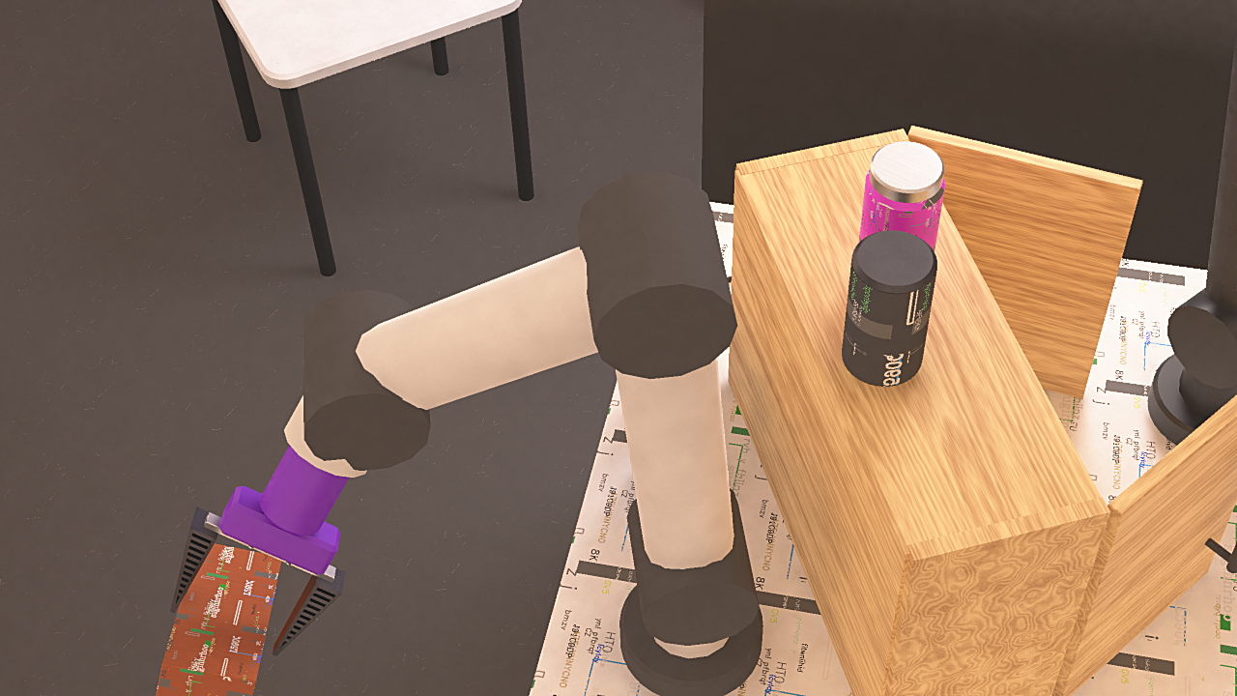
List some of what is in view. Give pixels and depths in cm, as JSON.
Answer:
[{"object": "can", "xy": [888, 307], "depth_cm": 139.5}]

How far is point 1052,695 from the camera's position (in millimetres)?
1616

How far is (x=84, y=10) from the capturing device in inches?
142.20

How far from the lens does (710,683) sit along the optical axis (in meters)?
1.609

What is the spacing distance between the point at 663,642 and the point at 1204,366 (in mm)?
578

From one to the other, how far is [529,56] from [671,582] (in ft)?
6.991

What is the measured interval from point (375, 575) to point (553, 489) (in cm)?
30.7

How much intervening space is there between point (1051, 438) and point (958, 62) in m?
0.828

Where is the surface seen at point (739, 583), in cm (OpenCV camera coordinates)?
(10.1, 19.6, 151.1)

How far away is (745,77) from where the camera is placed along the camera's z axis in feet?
7.359

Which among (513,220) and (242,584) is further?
(513,220)

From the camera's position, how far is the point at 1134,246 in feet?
7.610

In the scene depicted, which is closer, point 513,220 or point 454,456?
point 454,456

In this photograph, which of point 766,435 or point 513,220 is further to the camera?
point 513,220

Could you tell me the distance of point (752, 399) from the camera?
5.824ft

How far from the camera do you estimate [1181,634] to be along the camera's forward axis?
5.462 ft

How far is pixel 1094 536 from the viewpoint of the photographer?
4.632ft

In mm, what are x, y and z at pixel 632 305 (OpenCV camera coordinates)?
(9, -28, 1221)
